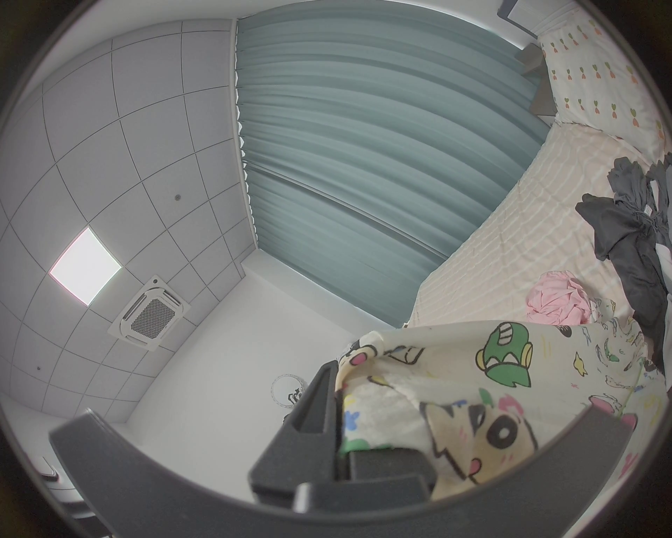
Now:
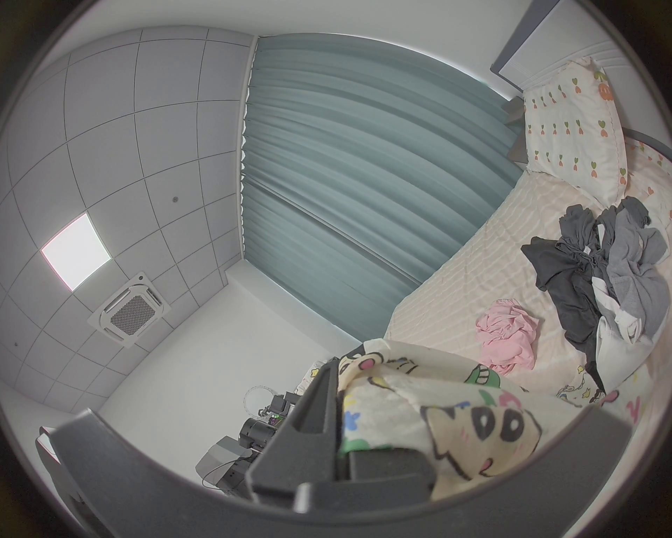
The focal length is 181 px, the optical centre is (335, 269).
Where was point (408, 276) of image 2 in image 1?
[433, 250]
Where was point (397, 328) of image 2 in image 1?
[425, 308]
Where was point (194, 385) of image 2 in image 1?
[221, 379]
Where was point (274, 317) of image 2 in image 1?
[295, 305]
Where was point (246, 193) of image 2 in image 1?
[251, 181]
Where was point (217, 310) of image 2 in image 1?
[237, 303]
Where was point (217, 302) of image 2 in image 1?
[236, 295]
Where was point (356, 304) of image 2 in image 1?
[378, 284]
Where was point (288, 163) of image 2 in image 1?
[290, 141]
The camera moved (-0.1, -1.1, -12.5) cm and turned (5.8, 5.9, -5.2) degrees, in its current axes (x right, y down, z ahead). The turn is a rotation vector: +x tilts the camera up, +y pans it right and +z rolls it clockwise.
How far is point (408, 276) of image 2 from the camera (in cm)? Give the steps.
Match in image 1: (433, 250)
Lens distortion: too large to triangulate
Estimated depth ≈ 176.1 cm
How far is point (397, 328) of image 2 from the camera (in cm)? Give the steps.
Match in image 1: (425, 308)
Lens distortion: too large to triangulate
Estimated depth ≈ 142.7 cm
